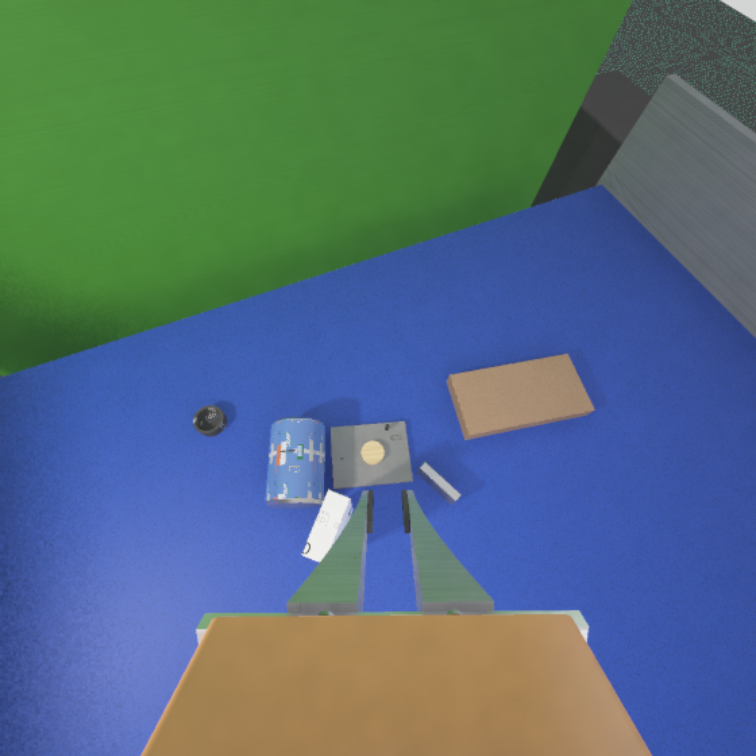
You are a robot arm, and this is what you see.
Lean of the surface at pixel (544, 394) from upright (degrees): 90
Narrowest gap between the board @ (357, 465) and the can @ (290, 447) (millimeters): 15
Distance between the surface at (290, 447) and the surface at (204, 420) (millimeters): 174
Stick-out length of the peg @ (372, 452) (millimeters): 9
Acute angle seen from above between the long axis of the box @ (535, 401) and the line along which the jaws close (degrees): 11
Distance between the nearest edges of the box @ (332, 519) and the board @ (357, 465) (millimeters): 19
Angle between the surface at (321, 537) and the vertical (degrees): 90
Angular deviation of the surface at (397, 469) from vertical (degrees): 90
